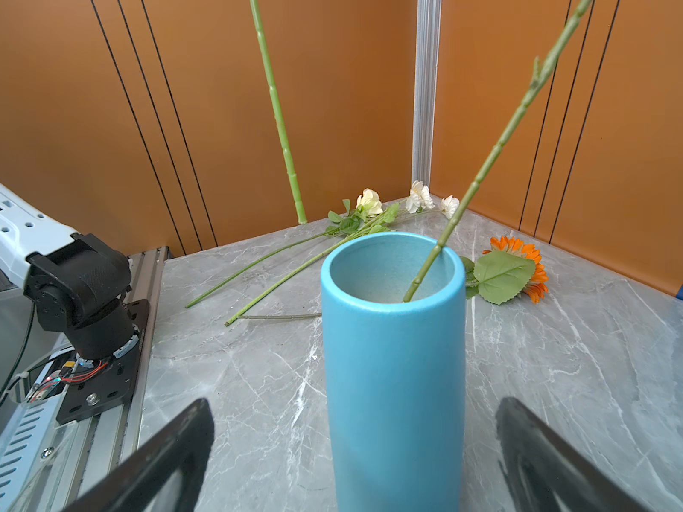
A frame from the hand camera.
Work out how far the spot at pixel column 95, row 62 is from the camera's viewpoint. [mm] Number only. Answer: 524
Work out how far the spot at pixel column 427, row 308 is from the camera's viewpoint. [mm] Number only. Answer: 116
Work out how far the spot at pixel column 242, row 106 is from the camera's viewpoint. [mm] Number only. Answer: 638
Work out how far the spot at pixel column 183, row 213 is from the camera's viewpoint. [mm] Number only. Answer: 682
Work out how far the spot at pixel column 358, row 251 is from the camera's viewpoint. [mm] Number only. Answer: 168
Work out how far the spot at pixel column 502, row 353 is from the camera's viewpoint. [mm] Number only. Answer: 356
